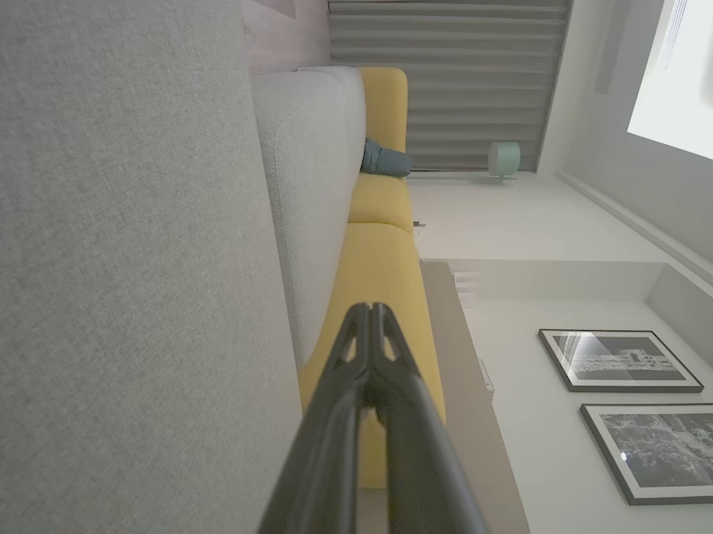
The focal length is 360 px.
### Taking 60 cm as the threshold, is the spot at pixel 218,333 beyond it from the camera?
No

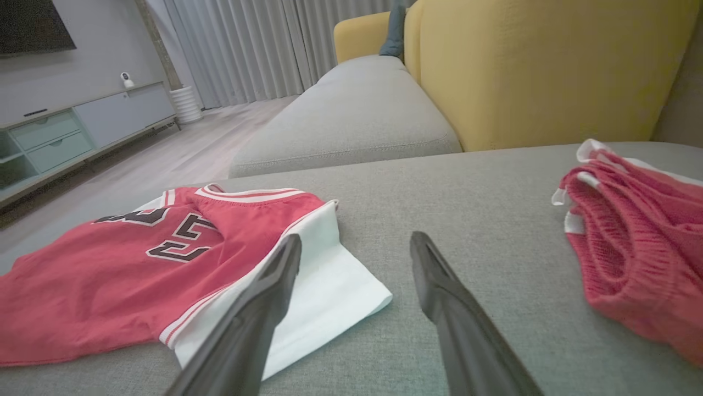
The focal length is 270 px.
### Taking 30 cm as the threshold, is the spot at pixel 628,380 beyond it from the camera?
No

